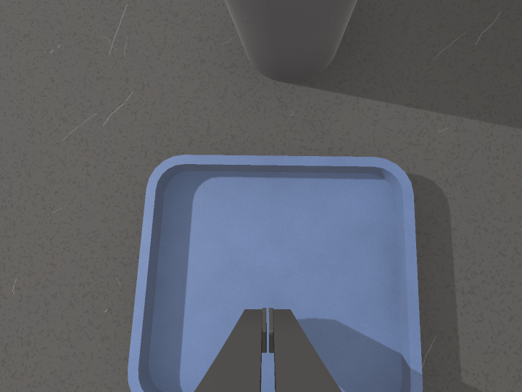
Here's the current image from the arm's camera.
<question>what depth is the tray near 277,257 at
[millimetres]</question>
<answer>170</answer>
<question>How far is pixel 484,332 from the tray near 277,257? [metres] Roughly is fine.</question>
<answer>0.09</answer>
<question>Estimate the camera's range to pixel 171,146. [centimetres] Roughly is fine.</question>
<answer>19</answer>
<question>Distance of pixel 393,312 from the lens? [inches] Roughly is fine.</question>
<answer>6</answer>
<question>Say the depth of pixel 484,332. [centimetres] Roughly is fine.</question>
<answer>16</answer>
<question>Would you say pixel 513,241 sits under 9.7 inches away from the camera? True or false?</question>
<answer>true</answer>
